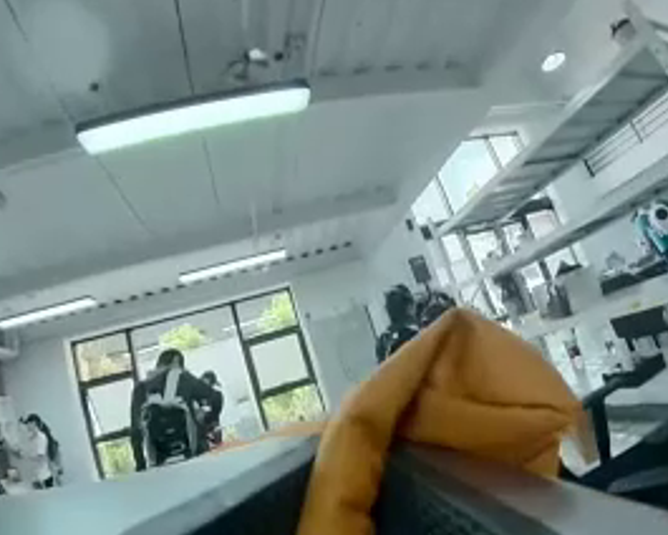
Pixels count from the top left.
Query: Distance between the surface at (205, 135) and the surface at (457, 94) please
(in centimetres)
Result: 180.2 centimetres
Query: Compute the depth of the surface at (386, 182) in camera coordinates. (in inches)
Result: 160.7 inches
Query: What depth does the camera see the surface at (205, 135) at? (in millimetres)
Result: 2459 millimetres
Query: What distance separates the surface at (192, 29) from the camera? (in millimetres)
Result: 1642 millimetres
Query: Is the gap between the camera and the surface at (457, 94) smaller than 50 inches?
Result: No
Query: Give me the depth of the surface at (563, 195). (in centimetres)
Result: 629.1 centimetres
